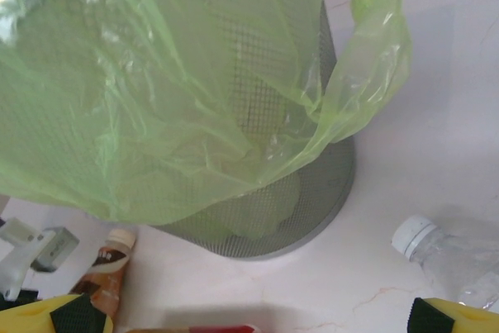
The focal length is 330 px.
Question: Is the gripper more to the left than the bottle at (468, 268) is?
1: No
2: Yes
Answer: 2

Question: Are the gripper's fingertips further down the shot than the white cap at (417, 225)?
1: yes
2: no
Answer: 1

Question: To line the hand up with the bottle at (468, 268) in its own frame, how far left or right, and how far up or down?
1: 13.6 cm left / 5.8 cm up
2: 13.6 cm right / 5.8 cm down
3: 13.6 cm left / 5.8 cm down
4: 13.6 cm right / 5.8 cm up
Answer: 2

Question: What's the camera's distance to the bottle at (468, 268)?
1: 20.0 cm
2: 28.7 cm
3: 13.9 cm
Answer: 1

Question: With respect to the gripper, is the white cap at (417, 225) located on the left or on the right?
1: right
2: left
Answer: 1

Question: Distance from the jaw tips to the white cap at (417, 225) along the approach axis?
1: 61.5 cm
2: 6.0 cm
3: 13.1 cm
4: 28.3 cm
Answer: 3

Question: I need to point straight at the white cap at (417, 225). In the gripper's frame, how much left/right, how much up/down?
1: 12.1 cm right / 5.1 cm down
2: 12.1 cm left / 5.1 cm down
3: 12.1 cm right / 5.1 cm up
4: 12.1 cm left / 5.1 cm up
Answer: 1

